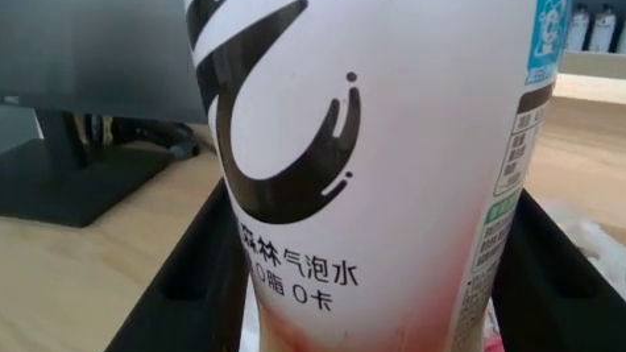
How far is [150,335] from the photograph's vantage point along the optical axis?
0.072 metres

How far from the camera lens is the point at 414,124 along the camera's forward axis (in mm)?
62

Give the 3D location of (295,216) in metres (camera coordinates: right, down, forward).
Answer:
(-0.003, 0.007, 0.073)

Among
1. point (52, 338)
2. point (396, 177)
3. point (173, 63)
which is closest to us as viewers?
point (396, 177)

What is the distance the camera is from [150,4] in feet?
1.425

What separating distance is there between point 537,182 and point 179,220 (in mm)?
401

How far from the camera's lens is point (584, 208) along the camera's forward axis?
1.527 feet

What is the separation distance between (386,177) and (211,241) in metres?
0.048

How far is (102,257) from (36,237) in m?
0.089

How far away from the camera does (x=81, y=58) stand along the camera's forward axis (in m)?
0.474

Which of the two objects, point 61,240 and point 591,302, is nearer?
point 591,302

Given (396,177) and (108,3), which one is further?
(108,3)

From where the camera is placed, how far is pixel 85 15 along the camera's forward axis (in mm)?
462

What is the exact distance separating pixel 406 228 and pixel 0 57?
23.48 inches

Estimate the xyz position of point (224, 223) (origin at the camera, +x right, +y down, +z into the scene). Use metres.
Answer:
(-0.020, 0.011, 0.101)

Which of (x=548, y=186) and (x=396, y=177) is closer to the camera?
(x=396, y=177)

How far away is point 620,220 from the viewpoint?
45.4 centimetres

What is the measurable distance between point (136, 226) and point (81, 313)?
0.131 m

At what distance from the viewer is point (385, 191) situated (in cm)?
6.6

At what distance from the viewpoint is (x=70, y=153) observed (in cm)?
56.9

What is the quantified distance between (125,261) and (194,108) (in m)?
0.161

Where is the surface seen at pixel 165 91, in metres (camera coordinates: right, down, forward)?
(-0.150, -0.086, 0.448)

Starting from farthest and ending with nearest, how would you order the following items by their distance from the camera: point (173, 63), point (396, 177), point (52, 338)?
point (173, 63) > point (52, 338) > point (396, 177)
